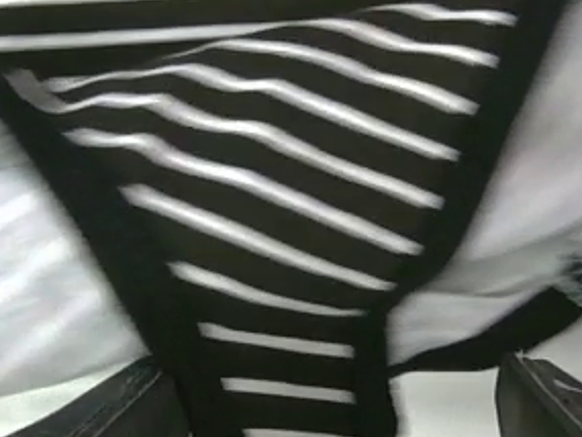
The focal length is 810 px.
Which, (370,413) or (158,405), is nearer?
(158,405)

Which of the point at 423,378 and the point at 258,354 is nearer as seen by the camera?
the point at 258,354

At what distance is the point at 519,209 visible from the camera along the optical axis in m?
0.166

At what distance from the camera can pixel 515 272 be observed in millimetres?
172

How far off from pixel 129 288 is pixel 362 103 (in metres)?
0.057

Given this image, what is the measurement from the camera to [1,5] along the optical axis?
0.177m

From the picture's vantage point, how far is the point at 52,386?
156 millimetres

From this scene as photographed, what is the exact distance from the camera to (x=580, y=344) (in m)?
0.217

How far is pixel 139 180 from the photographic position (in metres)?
0.156

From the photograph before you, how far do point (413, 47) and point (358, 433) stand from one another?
0.080 meters

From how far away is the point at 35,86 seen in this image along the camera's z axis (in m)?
0.172

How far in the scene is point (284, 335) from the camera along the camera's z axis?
6.13 inches

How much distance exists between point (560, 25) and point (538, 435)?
0.088 meters

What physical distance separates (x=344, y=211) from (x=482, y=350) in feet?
0.197

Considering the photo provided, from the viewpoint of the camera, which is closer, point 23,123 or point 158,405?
point 158,405

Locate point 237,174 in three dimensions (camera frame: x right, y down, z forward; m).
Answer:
(-0.010, -0.008, 0.155)

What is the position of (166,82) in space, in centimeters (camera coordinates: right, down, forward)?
(-2.5, -2.7, 16.7)

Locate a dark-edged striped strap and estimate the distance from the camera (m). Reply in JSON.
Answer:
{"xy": [280, 368], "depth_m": 0.157}
